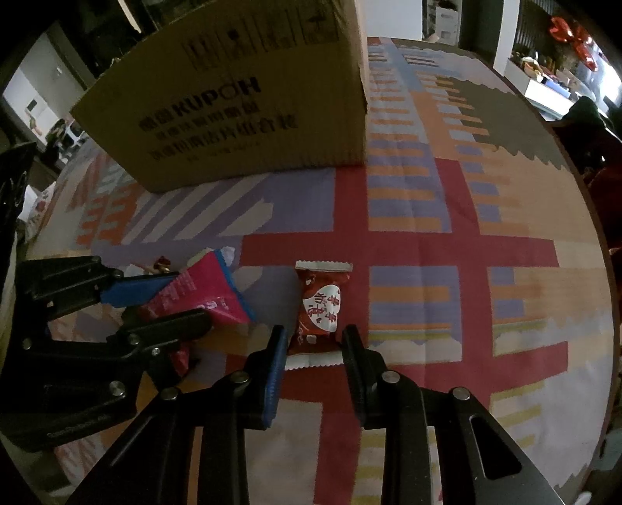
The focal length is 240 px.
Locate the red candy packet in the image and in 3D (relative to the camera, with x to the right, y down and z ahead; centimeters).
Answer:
[320,311], at (0.3, 2.4, 13.0)

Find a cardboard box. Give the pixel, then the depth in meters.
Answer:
[241,105], 0.123 meters

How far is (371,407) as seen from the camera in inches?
2.69

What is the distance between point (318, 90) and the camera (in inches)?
4.42

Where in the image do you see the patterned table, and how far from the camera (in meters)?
(467, 241), 0.146 meters

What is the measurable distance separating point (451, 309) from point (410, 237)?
56mm

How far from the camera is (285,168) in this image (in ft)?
0.62

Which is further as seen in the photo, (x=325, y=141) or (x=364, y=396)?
(x=325, y=141)

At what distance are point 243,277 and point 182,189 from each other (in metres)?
0.13

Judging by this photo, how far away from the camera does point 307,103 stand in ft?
0.40

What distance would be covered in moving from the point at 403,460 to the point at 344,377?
91mm

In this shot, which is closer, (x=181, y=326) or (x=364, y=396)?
(x=364, y=396)

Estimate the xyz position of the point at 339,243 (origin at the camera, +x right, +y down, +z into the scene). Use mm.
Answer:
(17, -16, 162)

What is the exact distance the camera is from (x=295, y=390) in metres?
0.13

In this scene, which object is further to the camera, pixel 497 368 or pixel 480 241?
pixel 480 241

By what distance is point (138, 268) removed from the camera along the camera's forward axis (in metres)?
0.19

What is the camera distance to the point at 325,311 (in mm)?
130

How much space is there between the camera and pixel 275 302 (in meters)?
0.15

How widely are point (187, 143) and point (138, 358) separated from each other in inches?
6.21

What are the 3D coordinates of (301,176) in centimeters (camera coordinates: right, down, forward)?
(-1.1, -7.6, 18.9)
